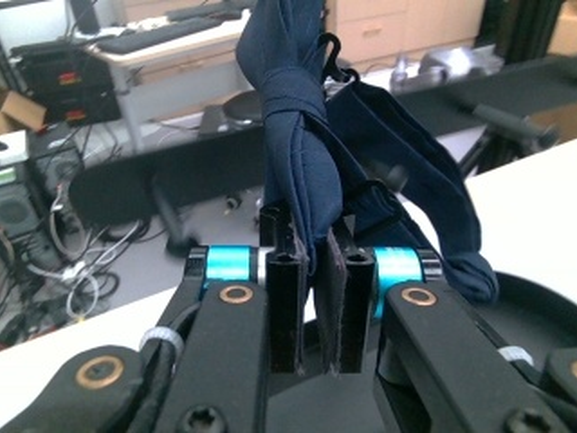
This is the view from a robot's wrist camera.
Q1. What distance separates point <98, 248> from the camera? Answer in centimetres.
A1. 142.0 centimetres

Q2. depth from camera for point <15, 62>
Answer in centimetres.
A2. 215.5 centimetres

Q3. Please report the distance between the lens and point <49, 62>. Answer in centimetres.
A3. 215.3 centimetres

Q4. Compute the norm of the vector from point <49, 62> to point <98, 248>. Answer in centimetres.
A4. 140.8 centimetres

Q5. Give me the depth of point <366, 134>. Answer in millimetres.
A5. 148 millimetres

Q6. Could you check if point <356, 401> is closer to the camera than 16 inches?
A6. yes

